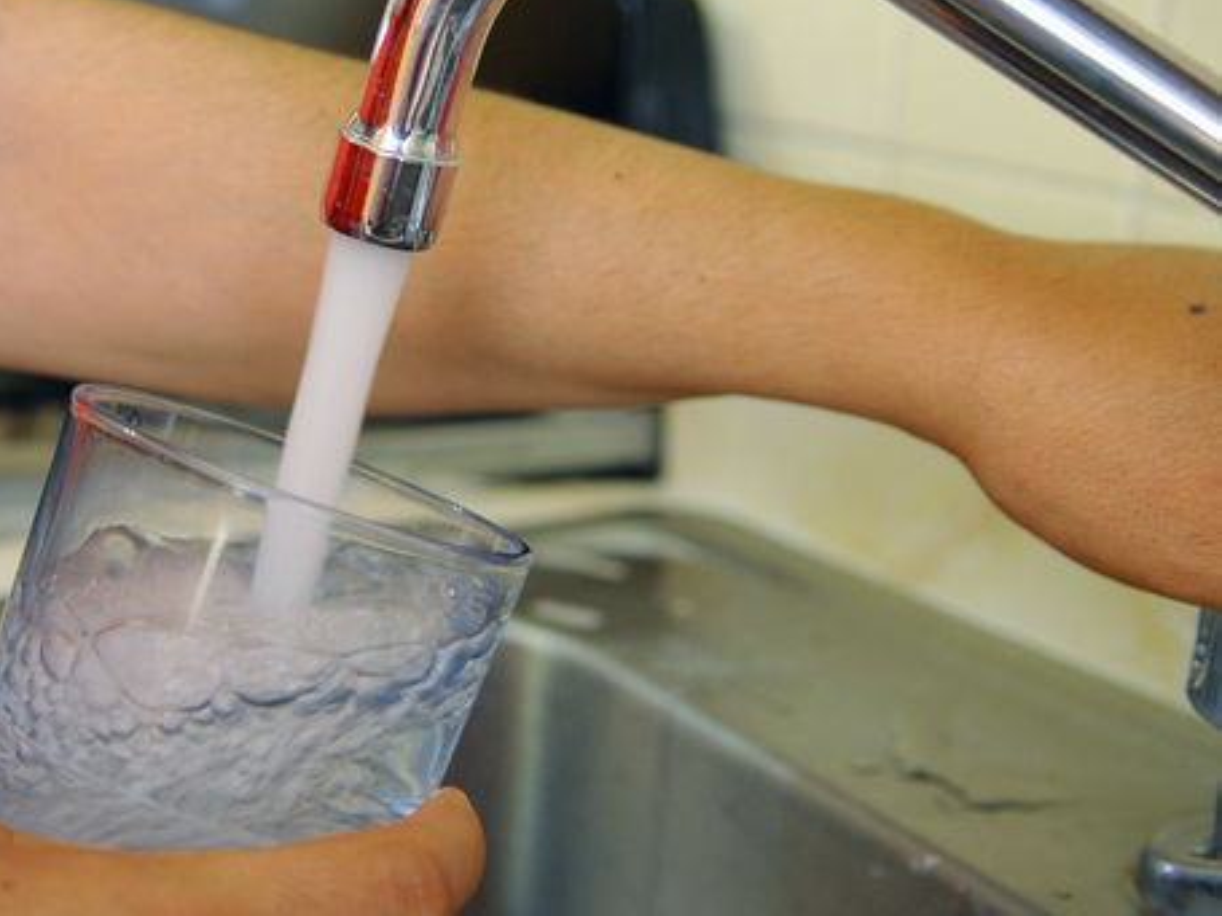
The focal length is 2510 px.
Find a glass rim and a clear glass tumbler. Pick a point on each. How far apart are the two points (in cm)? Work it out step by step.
Glass rim: pixel (264, 490), depth ≈ 40.0 cm
Clear glass tumbler: pixel (216, 656), depth ≈ 41.0 cm
Offset in the image plane ≈ 2.9 cm
Depth offset = 41.0 - 40.0 = 1.0 cm
Total distance = sqrt(offset in the image plane^2 + depth offset^2) = sqrt(2.9^2 + 1.0^2) = 3.1 cm
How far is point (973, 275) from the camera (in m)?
0.53
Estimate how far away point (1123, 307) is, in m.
0.51
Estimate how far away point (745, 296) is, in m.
0.56
